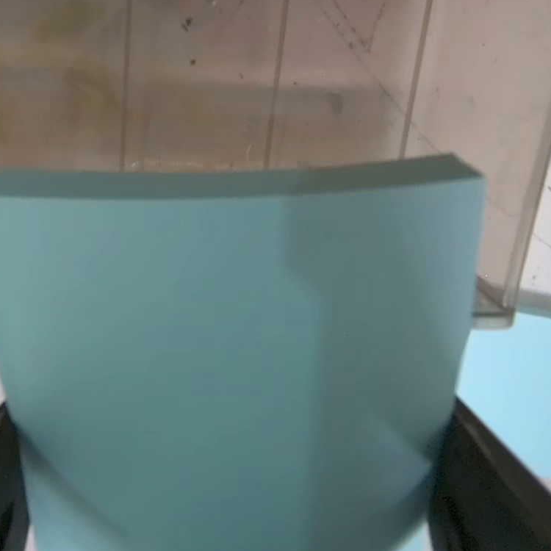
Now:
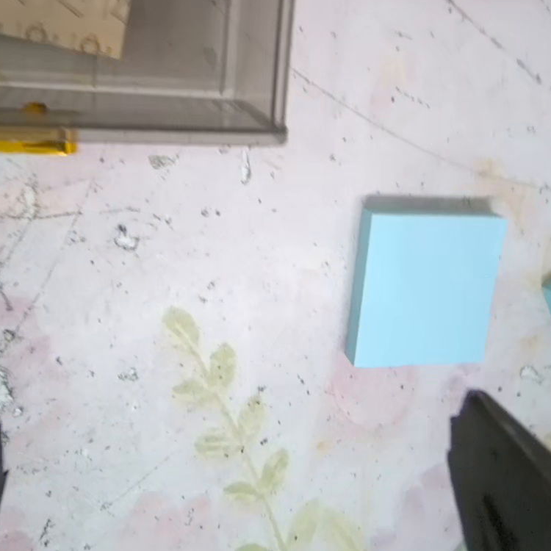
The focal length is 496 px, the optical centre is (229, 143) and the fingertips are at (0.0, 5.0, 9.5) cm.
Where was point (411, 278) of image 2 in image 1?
[503, 378]
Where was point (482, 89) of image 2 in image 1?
out of view
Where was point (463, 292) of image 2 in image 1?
out of view
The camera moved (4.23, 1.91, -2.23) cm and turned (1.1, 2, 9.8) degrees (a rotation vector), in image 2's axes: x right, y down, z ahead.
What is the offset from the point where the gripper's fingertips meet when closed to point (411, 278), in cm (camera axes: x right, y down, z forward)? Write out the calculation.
Same point in image 1: (503, 378)
Lens distortion: small
With the camera's turn undone = (503, 378) rotated by (-1.1, -2, -9.8) degrees = (519, 337)
Parallax in x = 519 - 411 = 108 px
Pixels from centre = 519 - 229 = 290 px
Depth = (focal length * move right - pixels from centre * move ahead) / parallax = (496 * 4.23 - 290 * (-2.23)) / 108 = (2098.08 - (-646.7)) / 108 = 2744.78 / 108 = 25.4 cm
Right of the camera ≈ 9.4 cm
Down from the camera ≈ 6.5 cm
From the fingertips = (right, down, depth) - fingertips = (9.4, 6.5, 25.4) - (0.0, 5.0, 9.5) = (9.4, 1.5, 15.9) cm
Between the fingers? no
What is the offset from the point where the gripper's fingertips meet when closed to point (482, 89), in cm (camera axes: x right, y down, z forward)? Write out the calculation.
Same point in image 1: out of view, so can't triangulate
Depth ≈ 25.8 cm
Right of the camera ≈ 13.2 cm
Down from the camera ≈ -2.6 cm
From the fingertips = (right, down, depth) - fingertips = (13.2, -2.6, 25.8) - (0.0, 5.0, 9.5) = (13.2, -7.6, 16.3) cm
Between the fingers? no
